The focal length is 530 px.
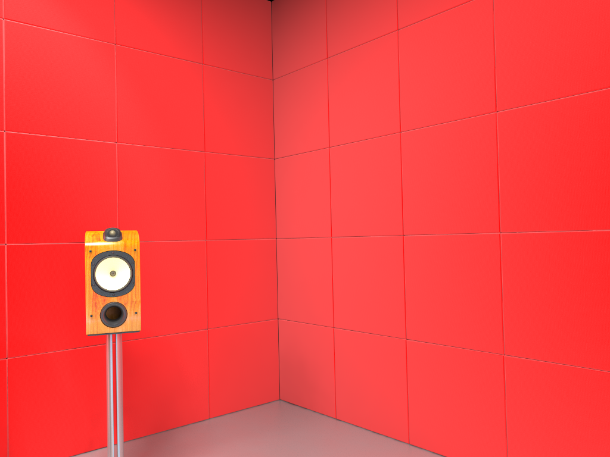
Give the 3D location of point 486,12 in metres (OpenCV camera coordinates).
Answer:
(0.76, -0.90, 2.21)

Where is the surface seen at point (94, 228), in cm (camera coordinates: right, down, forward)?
(-102, 0, 257)

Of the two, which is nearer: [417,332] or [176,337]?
[417,332]

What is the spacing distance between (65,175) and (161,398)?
48.6 inches

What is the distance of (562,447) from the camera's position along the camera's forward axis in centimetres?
198

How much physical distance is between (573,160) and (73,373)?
2.34 m

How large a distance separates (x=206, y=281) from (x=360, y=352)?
0.94 metres

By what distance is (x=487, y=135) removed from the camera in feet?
7.25

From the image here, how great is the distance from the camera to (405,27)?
2534mm

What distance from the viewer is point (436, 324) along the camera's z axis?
7.89 ft

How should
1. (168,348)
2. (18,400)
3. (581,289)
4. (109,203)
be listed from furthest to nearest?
1. (168,348)
2. (109,203)
3. (18,400)
4. (581,289)

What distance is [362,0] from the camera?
2.74m

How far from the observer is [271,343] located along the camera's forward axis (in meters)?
3.25

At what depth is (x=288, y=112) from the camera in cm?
320

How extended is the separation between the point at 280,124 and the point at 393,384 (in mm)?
1663

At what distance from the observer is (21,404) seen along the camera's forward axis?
234 centimetres

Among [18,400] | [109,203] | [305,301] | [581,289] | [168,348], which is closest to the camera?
[581,289]

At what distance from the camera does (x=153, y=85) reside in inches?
110

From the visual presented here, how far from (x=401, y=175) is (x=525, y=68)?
722 mm

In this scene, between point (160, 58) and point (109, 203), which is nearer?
point (109, 203)

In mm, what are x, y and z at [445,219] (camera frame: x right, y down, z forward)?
(628, -41, 2367)

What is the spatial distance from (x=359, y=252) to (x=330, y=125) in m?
0.72

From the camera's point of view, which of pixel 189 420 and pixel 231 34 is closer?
pixel 189 420
